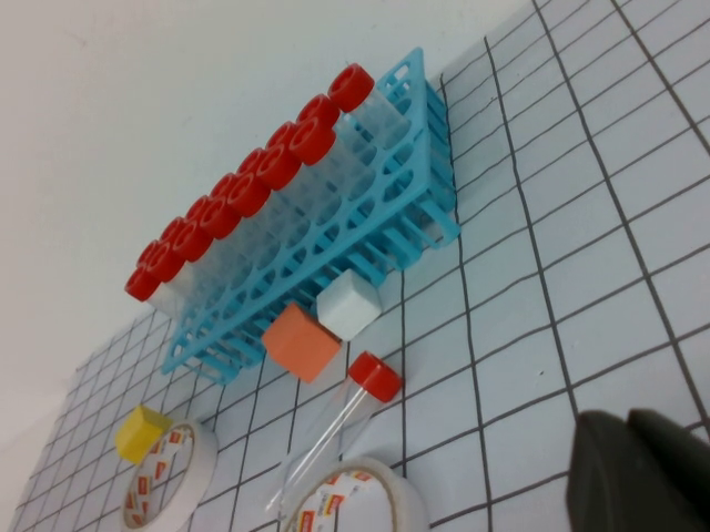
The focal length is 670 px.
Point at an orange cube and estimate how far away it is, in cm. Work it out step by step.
Pixel: (302, 346)
Endpoints: (274, 322), (325, 365)
Span in pixels = √((325 − 274)² + (365 − 322)²) = 67 px
Real span ≈ 4.7 cm
Distance = focal length × real span / span in pixels = 670 × 4.7 / 67 = 47.0 cm
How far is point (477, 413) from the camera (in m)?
0.337
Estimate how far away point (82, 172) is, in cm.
72.3
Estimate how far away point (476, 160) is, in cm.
47.5
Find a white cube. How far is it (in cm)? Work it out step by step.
Pixel: (348, 305)
Endpoints: (326, 328), (370, 284)
Span in pixels = √((370 − 326)² + (328 − 284)²) = 62 px
Real span ≈ 4.2 cm
Distance = focal length × real span / span in pixels = 670 × 4.2 / 62 = 45.4 cm
